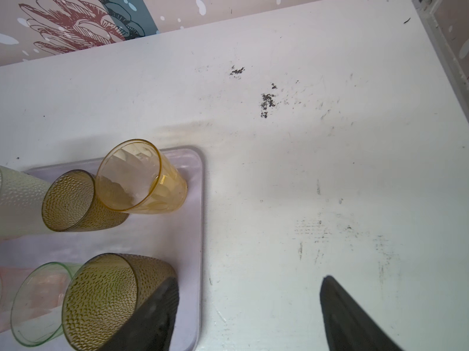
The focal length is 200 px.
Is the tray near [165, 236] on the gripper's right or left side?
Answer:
left
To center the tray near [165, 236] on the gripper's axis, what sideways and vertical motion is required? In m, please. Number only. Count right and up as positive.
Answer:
(-0.121, -0.123)
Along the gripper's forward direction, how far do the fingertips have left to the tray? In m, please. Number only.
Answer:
0.160
